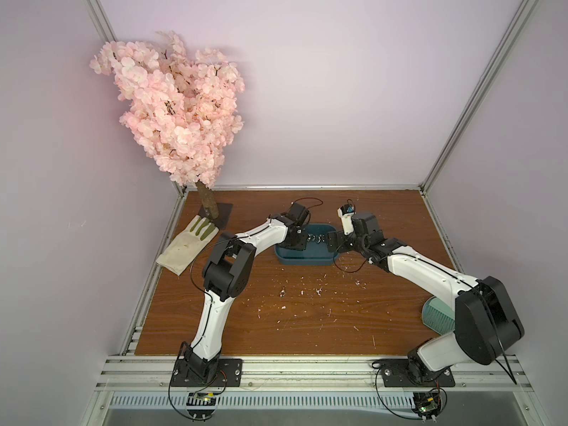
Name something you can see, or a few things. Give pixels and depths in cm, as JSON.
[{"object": "teal plastic storage box", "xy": [316, 234], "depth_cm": 104.5}, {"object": "pile of silver wing nuts", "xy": [317, 238], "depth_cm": 104.3}, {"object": "white green work glove", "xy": [192, 240], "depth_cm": 104.7}, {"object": "pink artificial blossom tree", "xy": [181, 111], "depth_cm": 68.4}]
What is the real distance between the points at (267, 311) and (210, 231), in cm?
40.9
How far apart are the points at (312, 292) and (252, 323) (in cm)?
22.7
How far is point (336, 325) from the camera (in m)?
0.841
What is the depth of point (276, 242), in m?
0.721
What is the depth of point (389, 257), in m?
0.606
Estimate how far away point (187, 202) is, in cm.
120.0
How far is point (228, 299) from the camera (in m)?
0.596
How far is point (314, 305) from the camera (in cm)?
88.1
